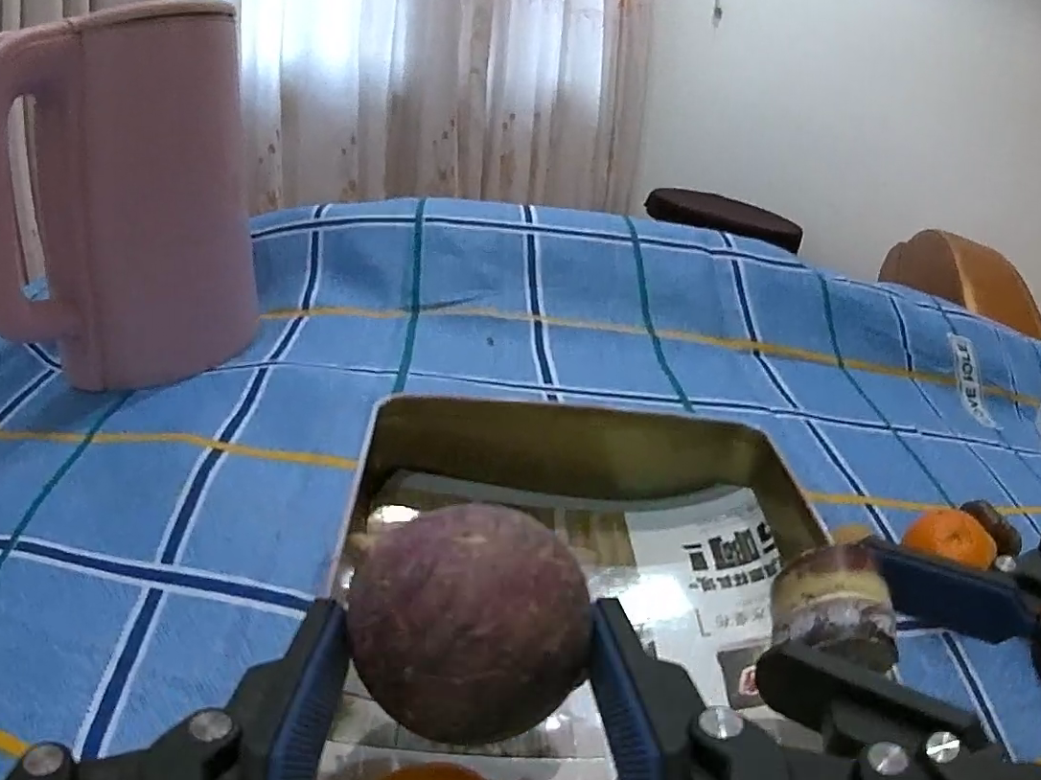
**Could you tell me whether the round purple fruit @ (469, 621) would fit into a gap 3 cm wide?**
no

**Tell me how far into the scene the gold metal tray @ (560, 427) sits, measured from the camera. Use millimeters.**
Estimated at 217 mm.

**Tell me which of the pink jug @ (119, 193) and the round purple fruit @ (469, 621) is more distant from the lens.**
The pink jug is more distant.

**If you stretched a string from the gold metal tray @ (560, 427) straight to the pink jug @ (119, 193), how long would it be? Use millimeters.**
approx 245 mm

